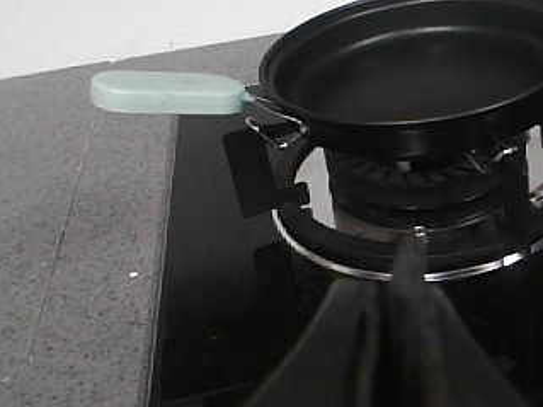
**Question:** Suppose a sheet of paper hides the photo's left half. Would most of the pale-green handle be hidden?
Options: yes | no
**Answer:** yes

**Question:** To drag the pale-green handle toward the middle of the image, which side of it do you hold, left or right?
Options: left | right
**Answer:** right

